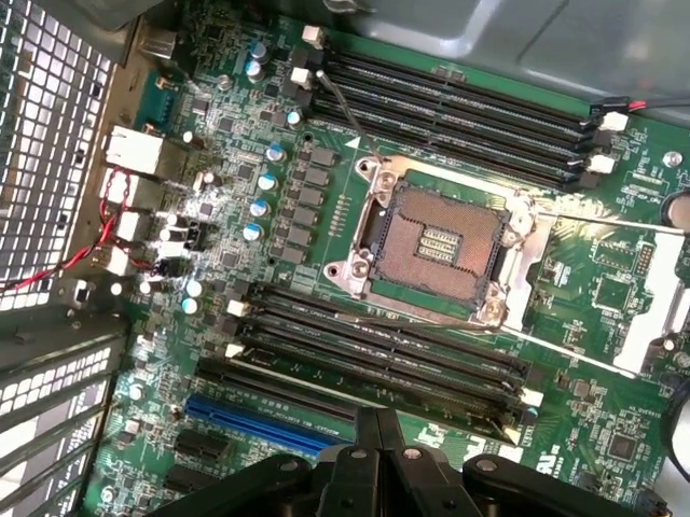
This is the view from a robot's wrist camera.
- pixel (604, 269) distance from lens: 214 mm
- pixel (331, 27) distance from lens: 216 mm
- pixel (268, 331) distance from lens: 218 mm
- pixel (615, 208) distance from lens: 213 mm
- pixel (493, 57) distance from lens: 203 mm
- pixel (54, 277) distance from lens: 187 mm
